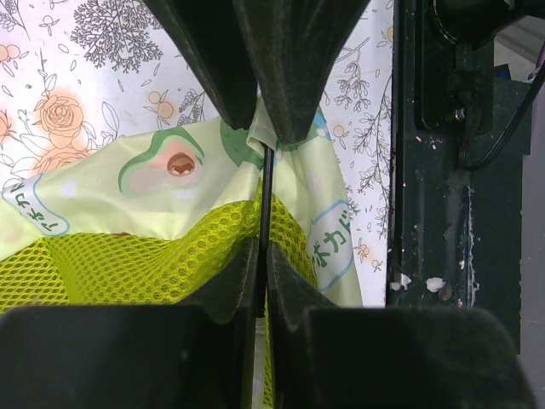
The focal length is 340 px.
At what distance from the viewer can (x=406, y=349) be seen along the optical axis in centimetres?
3.1

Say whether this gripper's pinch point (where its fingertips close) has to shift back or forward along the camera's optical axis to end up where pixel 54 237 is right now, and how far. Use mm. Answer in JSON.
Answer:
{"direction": "forward", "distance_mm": 33}

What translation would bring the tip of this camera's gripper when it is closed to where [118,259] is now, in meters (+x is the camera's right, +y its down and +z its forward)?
(-0.068, 0.007, 0.008)

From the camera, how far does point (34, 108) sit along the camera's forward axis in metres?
0.215

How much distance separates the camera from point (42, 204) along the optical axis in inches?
6.57

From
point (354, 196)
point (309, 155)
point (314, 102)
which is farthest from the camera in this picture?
point (354, 196)

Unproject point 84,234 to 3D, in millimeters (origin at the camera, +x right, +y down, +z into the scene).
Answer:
(-95, 14, 175)

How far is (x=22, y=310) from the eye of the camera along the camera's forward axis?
3.4 cm

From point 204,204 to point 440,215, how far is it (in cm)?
21.6

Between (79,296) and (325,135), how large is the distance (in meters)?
0.139

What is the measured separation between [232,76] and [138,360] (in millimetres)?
96

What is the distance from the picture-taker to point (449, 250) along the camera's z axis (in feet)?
0.928

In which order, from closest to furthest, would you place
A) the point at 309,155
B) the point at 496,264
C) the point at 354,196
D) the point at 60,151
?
the point at 309,155 < the point at 60,151 < the point at 354,196 < the point at 496,264

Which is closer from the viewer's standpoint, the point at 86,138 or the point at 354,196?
the point at 86,138

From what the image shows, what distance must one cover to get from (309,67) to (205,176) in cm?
8.5

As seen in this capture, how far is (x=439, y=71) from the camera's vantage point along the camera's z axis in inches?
10.59

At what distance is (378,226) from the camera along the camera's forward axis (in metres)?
0.266

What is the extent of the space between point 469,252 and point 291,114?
25.6 cm

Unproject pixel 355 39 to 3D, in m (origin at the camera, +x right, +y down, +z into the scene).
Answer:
(0.071, -0.132, 0.261)

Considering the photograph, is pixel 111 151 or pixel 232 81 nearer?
pixel 232 81

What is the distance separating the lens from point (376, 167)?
0.266 metres

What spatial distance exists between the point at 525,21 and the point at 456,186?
15.9cm

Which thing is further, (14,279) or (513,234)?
(513,234)

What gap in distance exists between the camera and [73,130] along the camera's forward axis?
0.723 feet

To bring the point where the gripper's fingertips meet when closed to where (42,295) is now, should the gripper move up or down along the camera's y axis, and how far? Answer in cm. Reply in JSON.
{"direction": "down", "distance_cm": 3.2}

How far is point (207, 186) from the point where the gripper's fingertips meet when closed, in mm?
39

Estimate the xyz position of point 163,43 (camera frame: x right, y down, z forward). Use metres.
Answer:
(-0.071, -0.114, 0.232)
